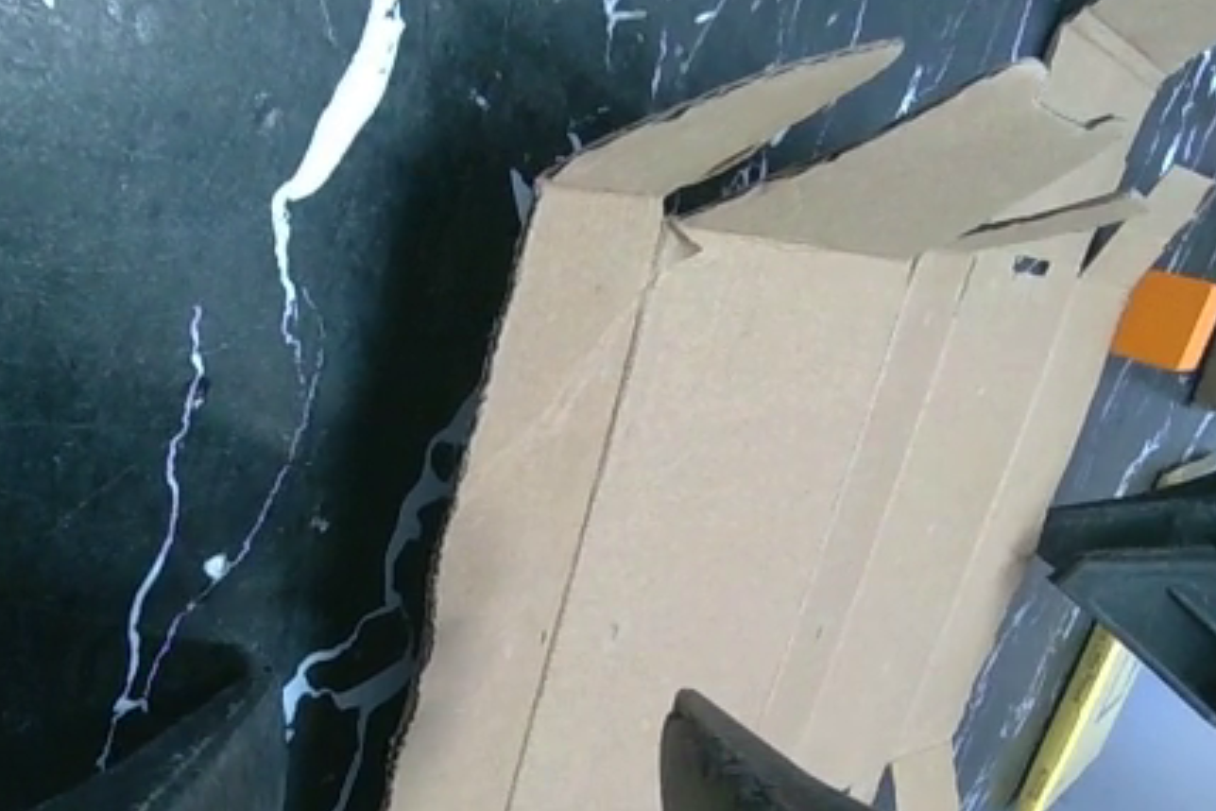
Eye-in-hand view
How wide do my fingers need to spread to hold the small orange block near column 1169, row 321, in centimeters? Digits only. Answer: 2.8
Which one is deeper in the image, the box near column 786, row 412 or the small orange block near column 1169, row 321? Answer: small orange block
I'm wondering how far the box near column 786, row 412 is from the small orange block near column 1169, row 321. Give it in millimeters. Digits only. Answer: 222
